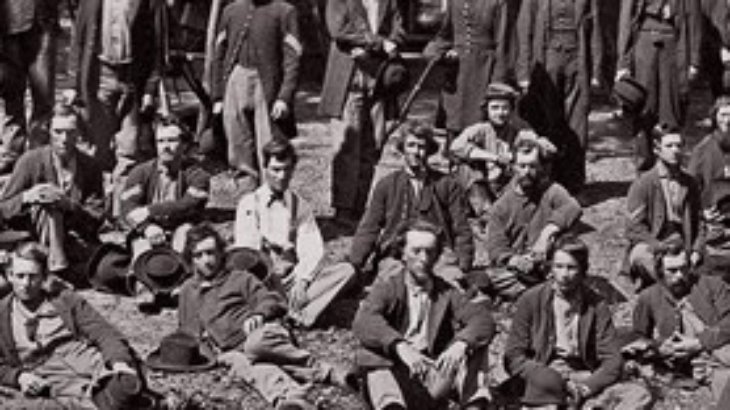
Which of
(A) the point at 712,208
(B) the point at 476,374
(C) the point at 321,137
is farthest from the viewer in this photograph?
(C) the point at 321,137

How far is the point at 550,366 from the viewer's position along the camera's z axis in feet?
43.6

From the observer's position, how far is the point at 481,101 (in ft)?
56.2

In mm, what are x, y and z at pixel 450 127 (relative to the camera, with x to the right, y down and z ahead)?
(625, -567, 17299)

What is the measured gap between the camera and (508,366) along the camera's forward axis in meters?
13.2

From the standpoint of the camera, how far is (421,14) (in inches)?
869

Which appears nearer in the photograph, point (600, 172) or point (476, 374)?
point (476, 374)

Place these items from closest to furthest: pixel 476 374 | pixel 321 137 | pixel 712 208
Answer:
pixel 476 374, pixel 712 208, pixel 321 137

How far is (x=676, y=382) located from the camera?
46.1ft

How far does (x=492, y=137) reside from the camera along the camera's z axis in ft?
54.1

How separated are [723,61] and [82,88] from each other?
4.75 metres

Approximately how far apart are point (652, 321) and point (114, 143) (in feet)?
14.6

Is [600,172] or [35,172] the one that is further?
[600,172]

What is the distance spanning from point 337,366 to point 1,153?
16.6 feet

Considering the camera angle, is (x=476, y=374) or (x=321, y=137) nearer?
(x=476, y=374)

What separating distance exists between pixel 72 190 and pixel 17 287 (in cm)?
223

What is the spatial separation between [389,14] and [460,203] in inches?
83.7

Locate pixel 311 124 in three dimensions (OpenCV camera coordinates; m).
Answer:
(-0.46, -0.69, 20.41)

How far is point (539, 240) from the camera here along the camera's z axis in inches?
591

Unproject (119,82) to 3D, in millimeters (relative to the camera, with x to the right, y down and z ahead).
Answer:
(-1707, -850, 16585)

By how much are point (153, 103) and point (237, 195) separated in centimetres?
102

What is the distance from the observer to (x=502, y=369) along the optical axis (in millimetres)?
13426

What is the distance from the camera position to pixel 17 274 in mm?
12867
